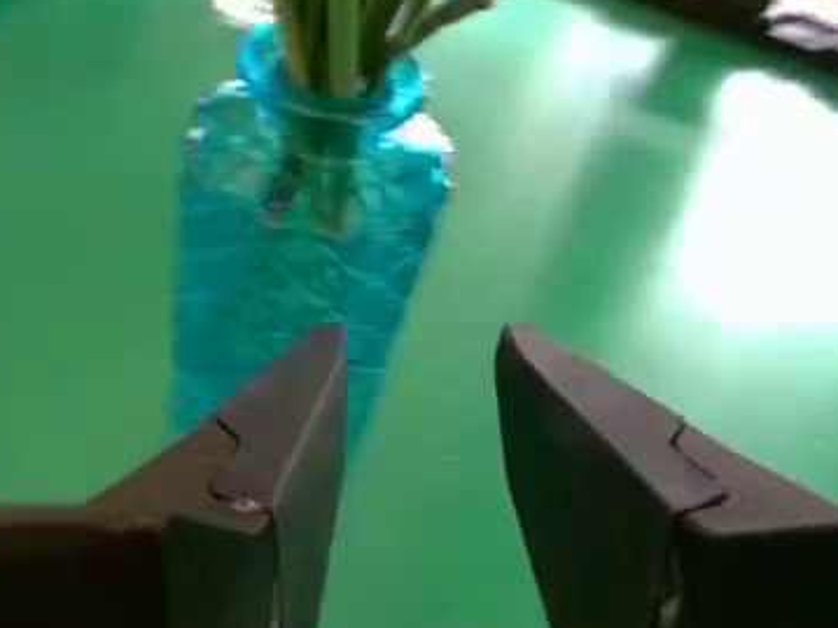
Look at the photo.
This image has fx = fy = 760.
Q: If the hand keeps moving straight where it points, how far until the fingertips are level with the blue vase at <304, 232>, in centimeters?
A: The forward distance from the fingertips along the gripper's pointing direction to the blue vase at <304, 232> is 4.4 centimeters.
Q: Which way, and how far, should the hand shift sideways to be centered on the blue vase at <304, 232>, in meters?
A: The TCP must translate sideways to align with the blue vase at <304, 232>, by 0.020 meters left.
